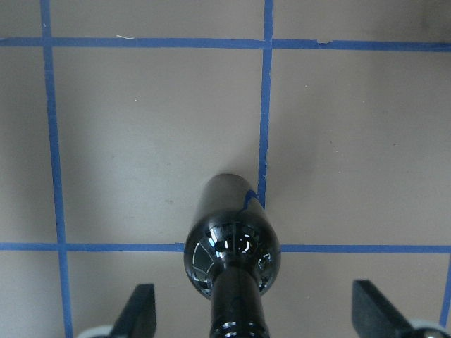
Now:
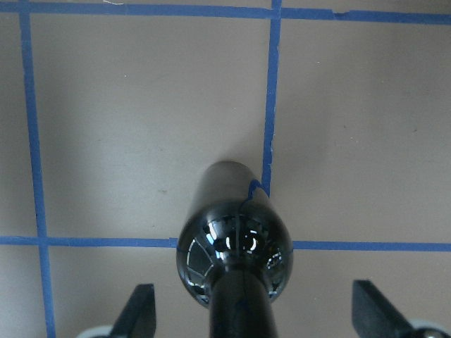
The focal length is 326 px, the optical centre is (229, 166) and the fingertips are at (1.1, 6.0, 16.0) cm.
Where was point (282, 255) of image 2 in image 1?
[271, 255]
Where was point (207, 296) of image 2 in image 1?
[210, 290]
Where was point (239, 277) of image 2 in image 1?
[235, 272]
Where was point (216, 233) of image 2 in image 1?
[216, 237]
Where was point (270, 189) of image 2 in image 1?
[265, 198]
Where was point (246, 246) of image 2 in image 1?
[241, 247]
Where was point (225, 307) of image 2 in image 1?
[224, 298]
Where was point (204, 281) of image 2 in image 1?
[207, 276]
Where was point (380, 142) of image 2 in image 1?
[363, 155]
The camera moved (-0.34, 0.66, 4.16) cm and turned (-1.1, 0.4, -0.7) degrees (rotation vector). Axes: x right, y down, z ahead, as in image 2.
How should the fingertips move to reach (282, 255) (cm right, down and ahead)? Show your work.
Same point in image 1: (271, 255)
Lens distortion: small
Corrected for the turn = (271, 255) rotated by (1.1, -0.4, 0.7) degrees = (267, 249)
Parallax in x = 267 - 282 = -15 px
Pixels from centre = 267 - 229 = 38 px
Depth = (focal length * move right - pixels from centre * move ahead) / parallax = (326 * (-0.34) - 38 * 4.16) / (-15) = (-110.84 - 158.08) / (-15) = -268.92 / (-15) = 17.9 cm
Right of the camera = (x - centre x) * depth / focal length = (282 - 229) * 17.9 / 326 = 2.9 cm
Down from the camera = (y - centre y) * depth / focal length = (255 - 166) * 17.9 / 326 = 4.9 cm
Offset = (right, down, depth) - fingertips = (2.9, 4.9, 17.9) - (1.1, 6.0, 16.0) = (1.8, -1.1, 1.9) cm
Would the fingertips close on that exact spot? no
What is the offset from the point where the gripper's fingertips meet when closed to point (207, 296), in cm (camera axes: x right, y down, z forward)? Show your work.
Same point in image 1: (210, 290)
Lens distortion: small, but the shift is too small to rely on once the turn is undone
Depth by eye ~ 17.6 cm
Right of the camera = (x - centre x) * depth / focal length = (207 - 229) * 17.6 / 326 = -1.2 cm
Down from the camera = (y - centre y) * depth / focal length = (296 - 166) * 17.6 / 326 = 7.0 cm
Offset = (right, down, depth) - fingertips = (-1.2, 7.0, 17.6) - (1.1, 6.0, 16.0) = (-2.3, 1.0, 1.6) cm
Would the fingertips close on that exact spot? no
